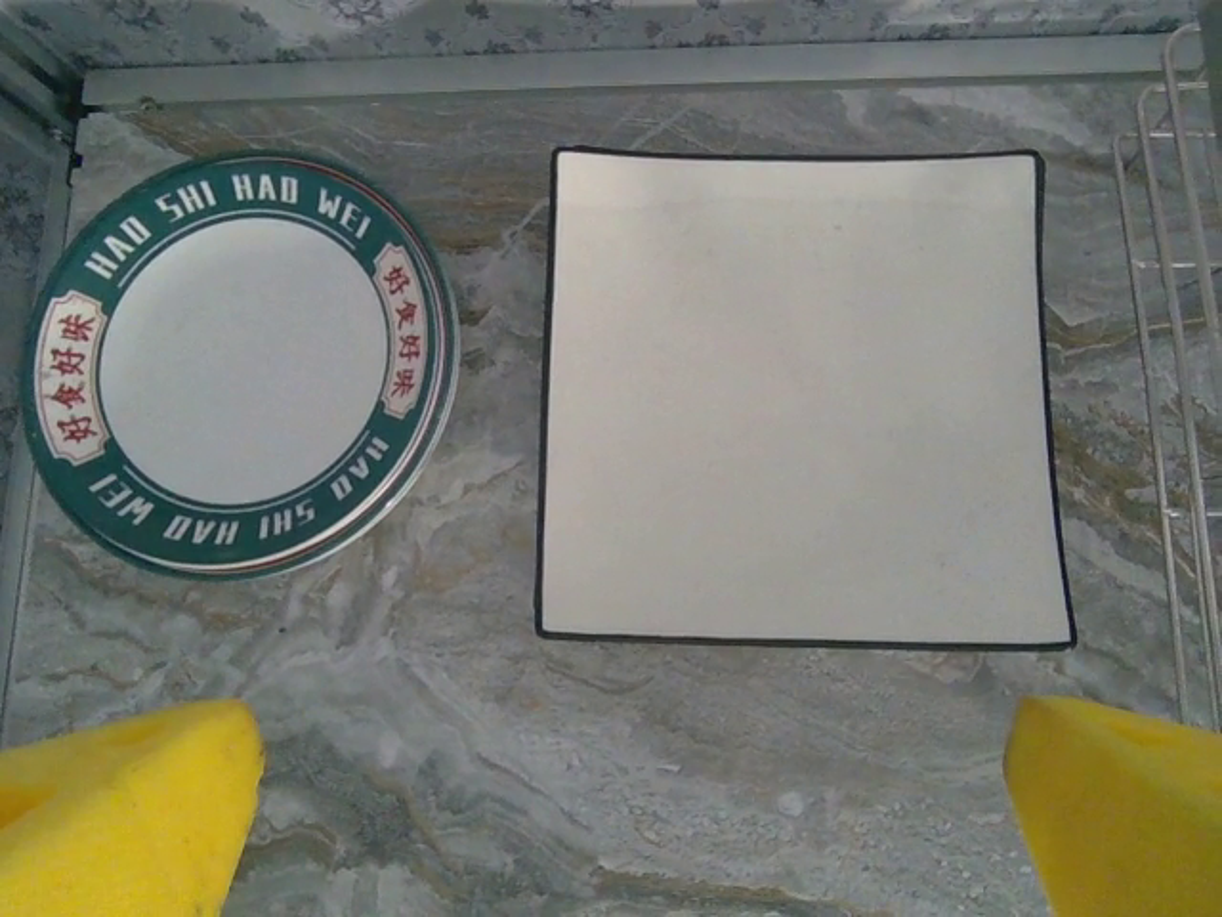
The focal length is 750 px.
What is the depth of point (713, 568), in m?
0.322
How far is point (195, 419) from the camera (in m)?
0.330
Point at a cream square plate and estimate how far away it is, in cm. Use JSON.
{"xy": [802, 392], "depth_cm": 34.2}
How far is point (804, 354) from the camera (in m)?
0.345
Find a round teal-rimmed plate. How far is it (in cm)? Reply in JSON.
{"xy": [237, 363], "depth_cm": 33.4}
